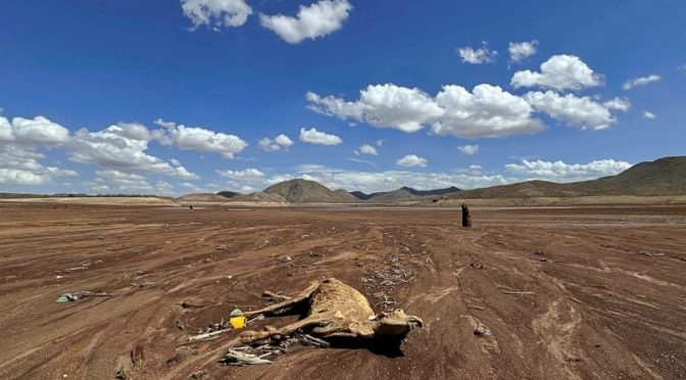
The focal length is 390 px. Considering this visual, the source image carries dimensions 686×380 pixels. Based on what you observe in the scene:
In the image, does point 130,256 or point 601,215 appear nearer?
point 130,256

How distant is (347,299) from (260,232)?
785 inches

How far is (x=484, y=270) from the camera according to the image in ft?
43.0

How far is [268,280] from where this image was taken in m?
11.8

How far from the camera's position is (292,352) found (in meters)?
6.27

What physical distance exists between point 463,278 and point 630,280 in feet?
15.5

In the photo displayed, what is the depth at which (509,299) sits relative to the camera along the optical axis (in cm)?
949

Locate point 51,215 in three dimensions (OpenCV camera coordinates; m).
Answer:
(-34.35, 2.95, 45.62)

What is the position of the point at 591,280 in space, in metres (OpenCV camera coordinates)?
(7.34, 2.67, 11.43)

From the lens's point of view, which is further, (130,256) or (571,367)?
(130,256)

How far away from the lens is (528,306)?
888 centimetres

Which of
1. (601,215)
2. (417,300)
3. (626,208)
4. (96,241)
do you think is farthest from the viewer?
(626,208)

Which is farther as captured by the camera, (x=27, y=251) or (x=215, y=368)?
(x=27, y=251)

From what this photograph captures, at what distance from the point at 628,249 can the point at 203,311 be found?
1790cm

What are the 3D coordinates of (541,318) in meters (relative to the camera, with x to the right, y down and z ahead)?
(4.14, 2.67, 8.08)

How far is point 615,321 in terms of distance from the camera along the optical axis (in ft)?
25.7

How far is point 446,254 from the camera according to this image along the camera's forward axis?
16.4 m

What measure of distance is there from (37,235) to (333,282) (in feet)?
76.4

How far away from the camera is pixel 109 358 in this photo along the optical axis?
625cm

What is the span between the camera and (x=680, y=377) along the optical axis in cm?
549

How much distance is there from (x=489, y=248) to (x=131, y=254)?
16024 millimetres

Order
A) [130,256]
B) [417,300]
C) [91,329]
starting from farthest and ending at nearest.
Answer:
[130,256]
[417,300]
[91,329]

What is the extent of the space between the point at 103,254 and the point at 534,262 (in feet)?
57.3
